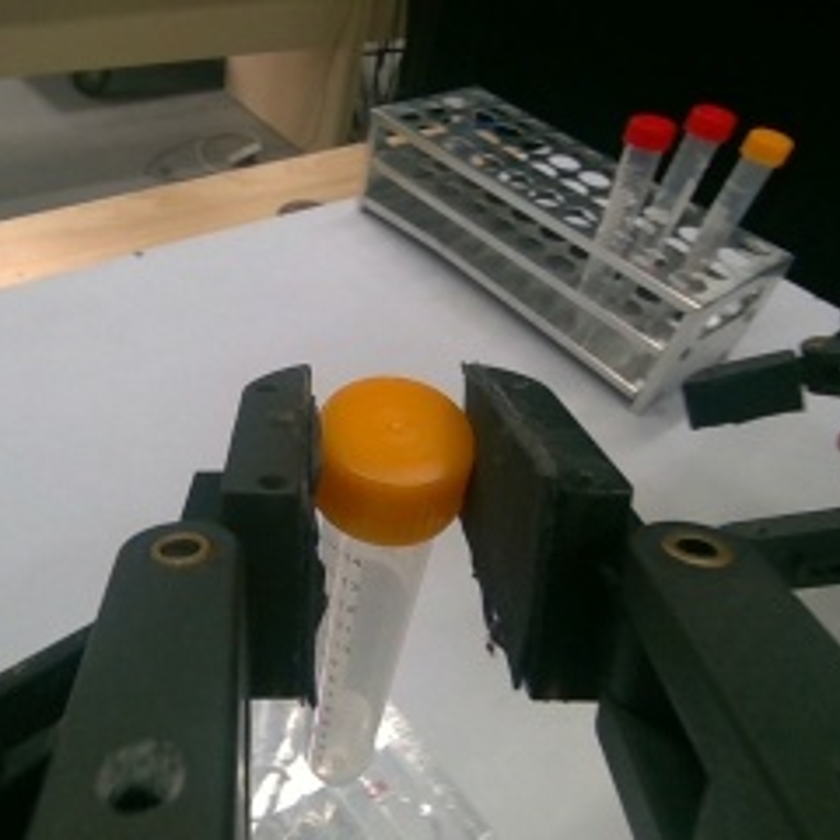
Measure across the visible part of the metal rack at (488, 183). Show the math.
Physical span ≈ 25.3 cm
Opposite edges: (373, 149), (733, 344)
Apparent span = sqrt((733 - 373)^2 + (344 - 149)^2) = 409 px
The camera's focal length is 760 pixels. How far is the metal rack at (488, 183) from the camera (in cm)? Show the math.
Distance from the camera = focal length * physical span / apparent span = 760 * 25.3 / 409 = 47.0 cm
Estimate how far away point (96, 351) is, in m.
0.398
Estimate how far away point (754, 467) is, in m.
0.396
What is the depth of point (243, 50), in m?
1.669
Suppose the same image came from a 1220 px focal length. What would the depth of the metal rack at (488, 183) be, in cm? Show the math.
Distance from the camera = focal length * physical span / apparent span = 1220 * 25.3 / 409 = 75.5 cm
